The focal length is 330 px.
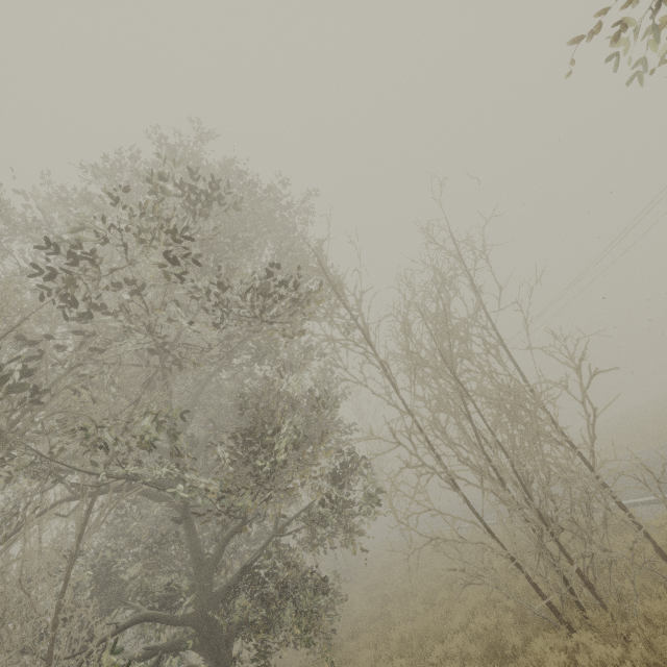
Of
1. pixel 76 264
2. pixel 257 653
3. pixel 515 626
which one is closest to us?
pixel 76 264

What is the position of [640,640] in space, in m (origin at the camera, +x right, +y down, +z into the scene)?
(5.31, 5.31, 5.77)

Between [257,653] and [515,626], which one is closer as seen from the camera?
[515,626]

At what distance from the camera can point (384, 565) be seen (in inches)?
857

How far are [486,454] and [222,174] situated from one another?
40.3 ft

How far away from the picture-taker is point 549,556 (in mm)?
6828

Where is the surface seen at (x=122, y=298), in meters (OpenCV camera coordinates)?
(-3.93, -0.65, 6.21)

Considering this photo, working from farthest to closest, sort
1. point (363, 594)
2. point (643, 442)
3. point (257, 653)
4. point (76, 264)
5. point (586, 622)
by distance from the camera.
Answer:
point (643, 442), point (363, 594), point (257, 653), point (586, 622), point (76, 264)

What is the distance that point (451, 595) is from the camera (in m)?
10.7

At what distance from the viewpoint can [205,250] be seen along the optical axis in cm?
966

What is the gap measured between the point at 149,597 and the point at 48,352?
22.6 ft

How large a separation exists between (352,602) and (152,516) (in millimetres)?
11474

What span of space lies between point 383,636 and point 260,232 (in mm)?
14241

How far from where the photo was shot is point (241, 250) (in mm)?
10500

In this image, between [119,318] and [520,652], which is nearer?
[119,318]

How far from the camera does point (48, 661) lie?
5883 mm

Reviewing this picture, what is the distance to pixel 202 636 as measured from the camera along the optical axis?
809 centimetres

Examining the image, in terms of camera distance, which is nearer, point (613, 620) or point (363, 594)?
point (613, 620)

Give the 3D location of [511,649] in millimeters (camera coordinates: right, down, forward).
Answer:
(3990, 7102, 7488)

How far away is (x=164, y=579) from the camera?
929 centimetres

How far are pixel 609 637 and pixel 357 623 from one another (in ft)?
34.9

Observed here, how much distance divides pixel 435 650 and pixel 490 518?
46.0 ft

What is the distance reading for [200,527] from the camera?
12.4 m
